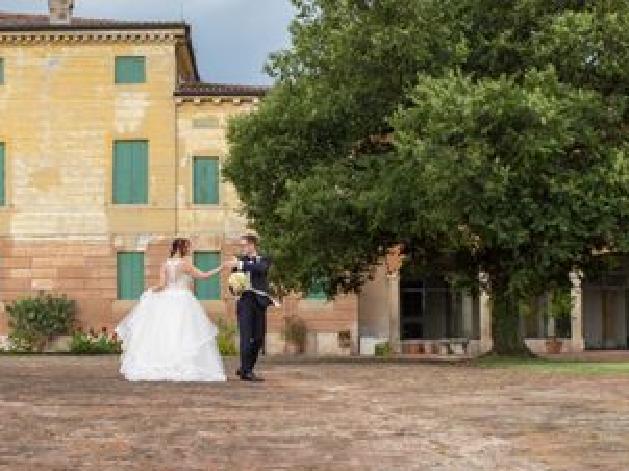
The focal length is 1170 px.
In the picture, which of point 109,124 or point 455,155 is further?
point 109,124

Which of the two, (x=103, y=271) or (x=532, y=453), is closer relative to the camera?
(x=532, y=453)

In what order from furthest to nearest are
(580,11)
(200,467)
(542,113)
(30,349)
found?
(30,349) → (580,11) → (542,113) → (200,467)

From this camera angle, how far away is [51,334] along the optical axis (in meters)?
34.6

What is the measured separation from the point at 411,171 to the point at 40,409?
11459 mm

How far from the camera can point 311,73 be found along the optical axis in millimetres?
23963

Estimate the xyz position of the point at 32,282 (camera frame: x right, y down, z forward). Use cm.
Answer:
(-861, 143, 3544)

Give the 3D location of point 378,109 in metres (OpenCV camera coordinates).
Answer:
(1.24, -2.47, 23.08)

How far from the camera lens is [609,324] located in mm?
41003

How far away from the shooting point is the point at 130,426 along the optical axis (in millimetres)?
8503

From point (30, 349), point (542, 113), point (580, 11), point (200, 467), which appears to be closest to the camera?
point (200, 467)

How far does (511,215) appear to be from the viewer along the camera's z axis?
20.1 metres

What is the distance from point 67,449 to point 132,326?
8.80 meters

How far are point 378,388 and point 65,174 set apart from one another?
23441mm

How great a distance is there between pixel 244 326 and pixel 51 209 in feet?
70.5

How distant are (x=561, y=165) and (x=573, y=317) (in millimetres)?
18153

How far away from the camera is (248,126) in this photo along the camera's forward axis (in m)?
24.1

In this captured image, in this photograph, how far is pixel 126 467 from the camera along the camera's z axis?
19.9 ft

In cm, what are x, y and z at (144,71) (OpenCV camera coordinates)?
(-521, -501, 3590)

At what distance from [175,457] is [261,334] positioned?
29.9 ft

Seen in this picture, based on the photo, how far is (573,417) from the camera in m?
9.28

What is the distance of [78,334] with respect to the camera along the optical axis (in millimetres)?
34415

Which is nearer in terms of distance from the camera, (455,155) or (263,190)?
(455,155)
